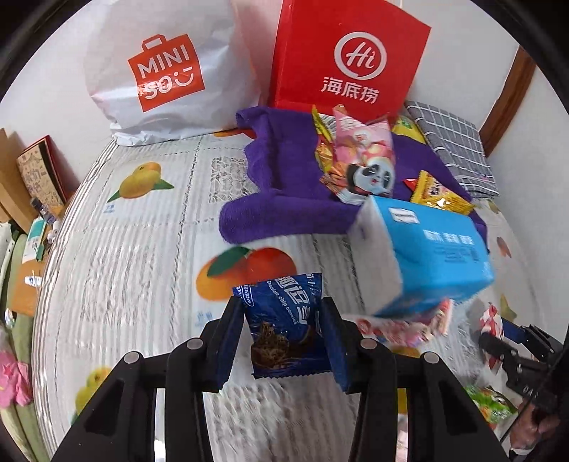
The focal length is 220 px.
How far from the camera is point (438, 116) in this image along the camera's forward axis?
13.67 inches

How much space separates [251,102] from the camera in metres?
0.277

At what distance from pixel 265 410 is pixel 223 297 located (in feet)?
0.296

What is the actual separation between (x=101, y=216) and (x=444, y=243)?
33.8 centimetres

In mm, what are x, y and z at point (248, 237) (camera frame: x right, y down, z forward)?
(-27, -8, 185)

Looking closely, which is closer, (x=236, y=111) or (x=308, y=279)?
(x=308, y=279)

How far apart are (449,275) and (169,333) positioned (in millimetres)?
217

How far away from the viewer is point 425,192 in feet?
0.774

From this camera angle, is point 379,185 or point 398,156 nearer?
point 379,185

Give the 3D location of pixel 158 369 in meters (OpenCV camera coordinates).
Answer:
(-0.045, 0.045, 0.062)

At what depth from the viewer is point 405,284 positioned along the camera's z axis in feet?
0.411

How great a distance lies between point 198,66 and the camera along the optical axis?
0.184m

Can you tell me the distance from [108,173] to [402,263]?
0.348 m

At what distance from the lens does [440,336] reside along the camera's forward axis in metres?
0.162

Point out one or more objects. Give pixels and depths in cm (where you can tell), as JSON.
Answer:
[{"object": "yellow pack", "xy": [437, 194], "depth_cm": 22.1}, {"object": "blue cookie pack", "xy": [284, 319], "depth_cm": 10.7}, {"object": "panda pack", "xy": [369, 175], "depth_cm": 15.0}, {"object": "purple towel", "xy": [284, 185]}]

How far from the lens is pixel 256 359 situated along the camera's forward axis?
103 mm

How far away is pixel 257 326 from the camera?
0.354 ft

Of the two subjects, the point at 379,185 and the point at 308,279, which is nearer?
the point at 308,279
